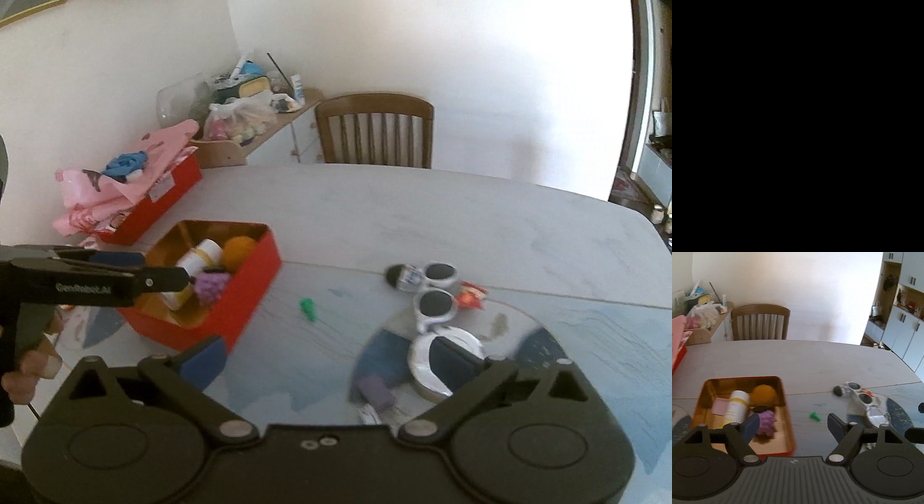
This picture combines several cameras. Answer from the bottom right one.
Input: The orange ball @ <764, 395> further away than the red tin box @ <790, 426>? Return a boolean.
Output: True
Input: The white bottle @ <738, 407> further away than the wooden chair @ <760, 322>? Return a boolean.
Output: False
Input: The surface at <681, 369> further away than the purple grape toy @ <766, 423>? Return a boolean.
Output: True
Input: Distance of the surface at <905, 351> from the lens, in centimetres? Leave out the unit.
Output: 192.9
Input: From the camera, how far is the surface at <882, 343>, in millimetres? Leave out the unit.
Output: 2465
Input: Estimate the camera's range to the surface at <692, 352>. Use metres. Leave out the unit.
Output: 0.464
